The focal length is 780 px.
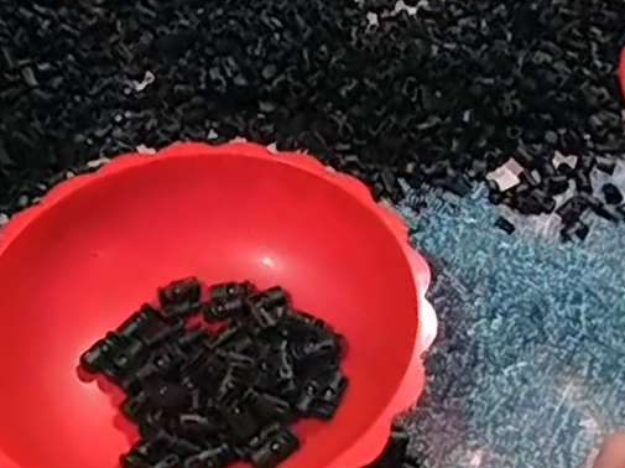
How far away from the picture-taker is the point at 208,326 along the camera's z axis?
48.3cm

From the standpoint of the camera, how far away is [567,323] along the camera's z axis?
48.9 centimetres

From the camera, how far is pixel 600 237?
550 mm

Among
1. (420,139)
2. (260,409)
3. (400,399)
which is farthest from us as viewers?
(420,139)

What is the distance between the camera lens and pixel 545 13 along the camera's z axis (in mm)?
716

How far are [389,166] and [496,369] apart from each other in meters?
0.184

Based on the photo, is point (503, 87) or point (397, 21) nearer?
point (503, 87)

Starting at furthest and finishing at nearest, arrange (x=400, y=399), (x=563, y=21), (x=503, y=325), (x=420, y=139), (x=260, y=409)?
(x=563, y=21) > (x=420, y=139) > (x=503, y=325) > (x=260, y=409) > (x=400, y=399)

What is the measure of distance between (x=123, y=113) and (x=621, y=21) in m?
0.471

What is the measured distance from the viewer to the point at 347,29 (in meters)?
0.642

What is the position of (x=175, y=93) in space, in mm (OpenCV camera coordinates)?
(-111, -114, 632)

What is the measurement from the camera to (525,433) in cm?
44.8

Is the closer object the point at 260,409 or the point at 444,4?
the point at 260,409

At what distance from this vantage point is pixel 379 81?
0.611 metres

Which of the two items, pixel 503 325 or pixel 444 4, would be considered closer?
pixel 503 325

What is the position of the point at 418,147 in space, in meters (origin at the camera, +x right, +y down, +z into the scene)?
(0.081, -0.066, 0.589)

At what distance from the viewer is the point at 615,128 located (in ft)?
2.059

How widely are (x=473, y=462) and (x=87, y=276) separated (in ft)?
0.836

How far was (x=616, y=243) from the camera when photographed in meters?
0.546

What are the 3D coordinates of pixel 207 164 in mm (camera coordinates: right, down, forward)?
(-68, -45, 504)

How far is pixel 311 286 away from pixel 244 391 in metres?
0.083

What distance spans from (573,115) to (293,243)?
0.917ft

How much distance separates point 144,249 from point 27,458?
0.161m
